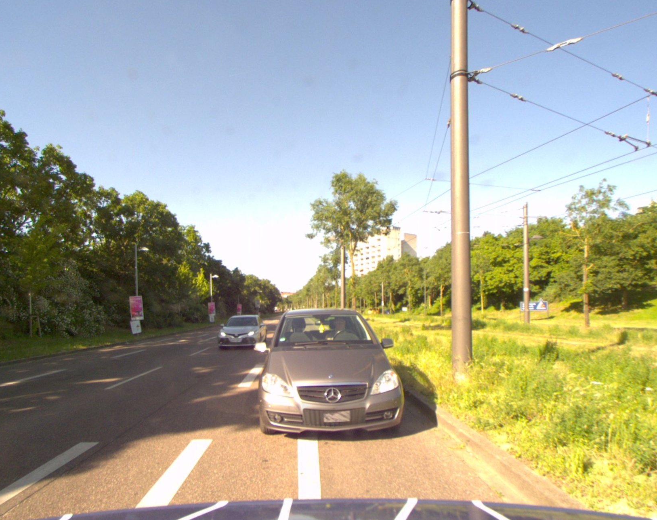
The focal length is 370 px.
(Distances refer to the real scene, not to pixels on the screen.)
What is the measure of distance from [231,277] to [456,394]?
55435 mm

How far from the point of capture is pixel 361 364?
4.57 metres

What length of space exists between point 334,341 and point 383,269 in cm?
5454

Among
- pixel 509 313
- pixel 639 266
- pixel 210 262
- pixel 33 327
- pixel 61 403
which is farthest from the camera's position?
pixel 210 262

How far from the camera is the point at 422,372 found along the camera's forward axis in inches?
256

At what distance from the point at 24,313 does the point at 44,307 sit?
1014 mm

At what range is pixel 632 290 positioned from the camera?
42.1 meters

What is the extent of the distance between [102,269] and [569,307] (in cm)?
4778

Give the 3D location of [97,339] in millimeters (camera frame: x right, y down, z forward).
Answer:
(-13368, 4476, 19395)

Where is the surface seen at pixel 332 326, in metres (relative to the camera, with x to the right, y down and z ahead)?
(0.03, 1.05, 5.71)

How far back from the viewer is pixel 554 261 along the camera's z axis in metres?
52.6

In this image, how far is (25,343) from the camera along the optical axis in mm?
15821

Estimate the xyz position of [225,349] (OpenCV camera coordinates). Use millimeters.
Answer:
(-4605, 3933, 15453)

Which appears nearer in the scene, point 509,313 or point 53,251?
point 53,251

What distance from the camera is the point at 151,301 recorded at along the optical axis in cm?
3339

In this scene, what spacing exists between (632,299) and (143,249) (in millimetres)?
45309

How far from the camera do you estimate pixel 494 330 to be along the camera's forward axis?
72.2ft

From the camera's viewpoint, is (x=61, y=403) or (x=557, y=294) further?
(x=557, y=294)

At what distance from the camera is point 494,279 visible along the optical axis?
161ft

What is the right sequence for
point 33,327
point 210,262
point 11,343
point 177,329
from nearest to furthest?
point 11,343
point 33,327
point 177,329
point 210,262

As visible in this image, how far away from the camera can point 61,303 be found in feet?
69.3

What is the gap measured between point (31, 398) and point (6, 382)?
2992 mm

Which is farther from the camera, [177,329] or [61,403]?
[177,329]
